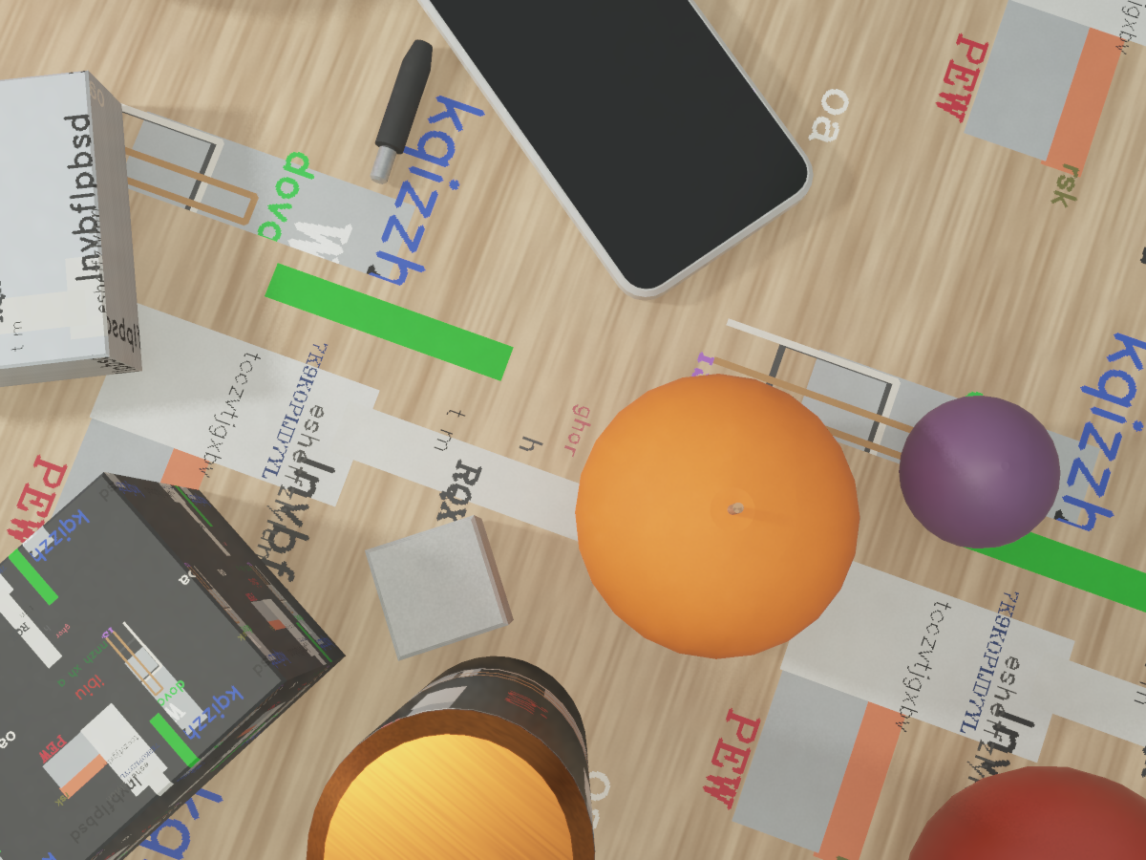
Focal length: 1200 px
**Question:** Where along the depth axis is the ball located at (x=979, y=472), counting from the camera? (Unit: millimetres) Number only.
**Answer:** 317

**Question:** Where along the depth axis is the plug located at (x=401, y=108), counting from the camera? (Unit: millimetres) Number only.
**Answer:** 362

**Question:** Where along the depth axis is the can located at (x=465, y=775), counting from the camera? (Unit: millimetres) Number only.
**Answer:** 219

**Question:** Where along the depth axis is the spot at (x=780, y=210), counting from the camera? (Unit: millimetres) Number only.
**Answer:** 360

